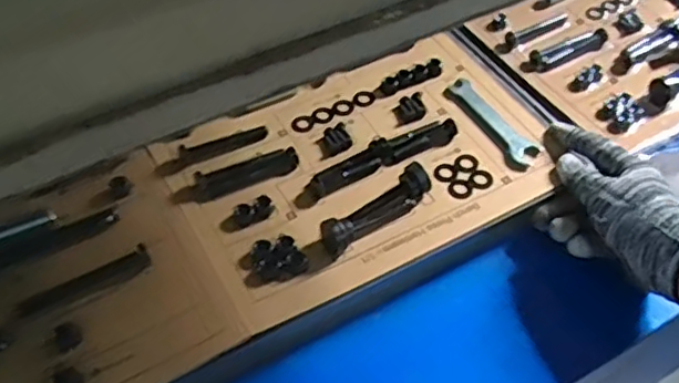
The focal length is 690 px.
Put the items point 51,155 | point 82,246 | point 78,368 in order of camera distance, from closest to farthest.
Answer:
point 51,155, point 78,368, point 82,246

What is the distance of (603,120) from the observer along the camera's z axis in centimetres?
64.2

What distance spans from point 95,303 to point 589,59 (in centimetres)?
51.8

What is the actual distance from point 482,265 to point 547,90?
0.231m

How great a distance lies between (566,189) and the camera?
0.557 m

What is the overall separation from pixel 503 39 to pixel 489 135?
169 mm

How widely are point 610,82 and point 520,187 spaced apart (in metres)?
0.200

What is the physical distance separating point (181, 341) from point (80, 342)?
71 millimetres

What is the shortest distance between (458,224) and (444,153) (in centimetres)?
7.8

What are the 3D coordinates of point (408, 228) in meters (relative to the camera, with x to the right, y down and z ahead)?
(0.054, 0.029, 0.543)

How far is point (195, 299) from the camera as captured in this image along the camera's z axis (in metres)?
0.504

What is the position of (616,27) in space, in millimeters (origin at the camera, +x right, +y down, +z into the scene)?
(298, -177, 737)

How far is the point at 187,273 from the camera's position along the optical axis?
519 mm

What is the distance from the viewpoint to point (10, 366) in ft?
1.567

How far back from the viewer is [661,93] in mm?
642

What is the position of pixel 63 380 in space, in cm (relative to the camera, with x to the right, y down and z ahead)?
(-18.4, 12.6, 47.0)

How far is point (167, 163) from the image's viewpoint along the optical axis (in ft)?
1.969

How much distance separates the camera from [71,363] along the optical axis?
0.477m

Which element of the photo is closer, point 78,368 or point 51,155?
point 51,155

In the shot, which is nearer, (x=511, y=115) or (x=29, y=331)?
(x=29, y=331)

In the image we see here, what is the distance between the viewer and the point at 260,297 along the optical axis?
1.647 ft

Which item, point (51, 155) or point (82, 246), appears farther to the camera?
point (82, 246)

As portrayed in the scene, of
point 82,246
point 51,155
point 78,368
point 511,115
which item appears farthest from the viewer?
point 511,115
